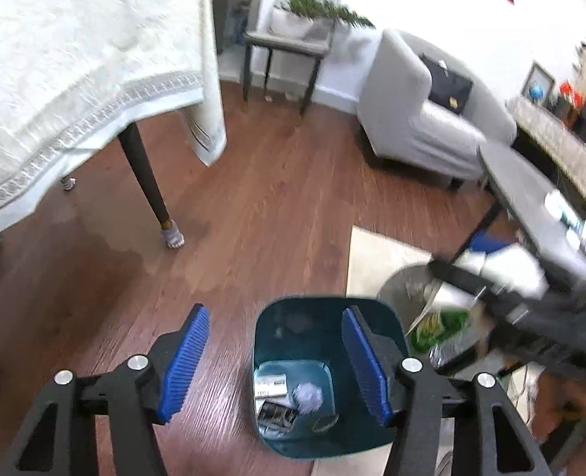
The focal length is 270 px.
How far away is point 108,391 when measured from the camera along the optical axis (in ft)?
0.193

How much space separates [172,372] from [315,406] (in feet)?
1.781

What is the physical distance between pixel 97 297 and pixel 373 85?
1.360 meters

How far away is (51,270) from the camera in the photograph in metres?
0.547

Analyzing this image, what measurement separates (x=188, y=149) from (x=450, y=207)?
4.052ft

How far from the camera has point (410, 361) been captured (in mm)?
79

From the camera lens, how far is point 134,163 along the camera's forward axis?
0.469m

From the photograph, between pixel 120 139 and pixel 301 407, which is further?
pixel 301 407

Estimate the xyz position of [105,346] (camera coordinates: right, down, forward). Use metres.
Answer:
(-0.427, 0.251, 0.484)

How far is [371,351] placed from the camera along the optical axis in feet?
0.292

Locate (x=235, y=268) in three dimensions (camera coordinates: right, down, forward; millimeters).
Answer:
(-152, 81, 715)

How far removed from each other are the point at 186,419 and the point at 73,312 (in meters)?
0.386

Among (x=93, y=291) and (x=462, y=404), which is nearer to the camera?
(x=462, y=404)

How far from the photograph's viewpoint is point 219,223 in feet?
2.623

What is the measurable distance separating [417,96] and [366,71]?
751 millimetres

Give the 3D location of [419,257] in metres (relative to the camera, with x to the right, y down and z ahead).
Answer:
(0.453, 0.067, 0.902)

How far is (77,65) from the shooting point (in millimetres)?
165

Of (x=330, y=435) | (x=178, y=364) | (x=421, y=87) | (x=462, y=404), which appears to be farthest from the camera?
(x=421, y=87)

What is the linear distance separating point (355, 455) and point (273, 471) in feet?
0.604

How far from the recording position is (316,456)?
25.3 centimetres

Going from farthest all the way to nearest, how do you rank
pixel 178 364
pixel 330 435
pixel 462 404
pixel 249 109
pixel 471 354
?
pixel 249 109, pixel 330 435, pixel 471 354, pixel 178 364, pixel 462 404

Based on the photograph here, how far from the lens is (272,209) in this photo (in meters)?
0.886

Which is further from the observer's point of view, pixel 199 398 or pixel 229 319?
pixel 229 319
